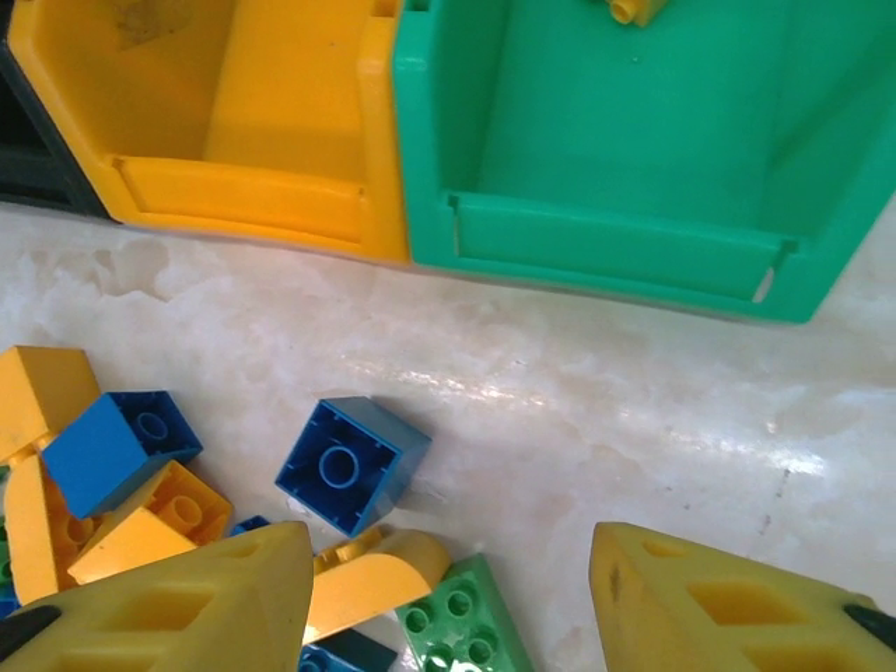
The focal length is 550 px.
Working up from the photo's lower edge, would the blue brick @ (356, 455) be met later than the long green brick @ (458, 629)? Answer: yes
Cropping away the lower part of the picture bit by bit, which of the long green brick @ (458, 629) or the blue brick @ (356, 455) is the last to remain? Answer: the blue brick
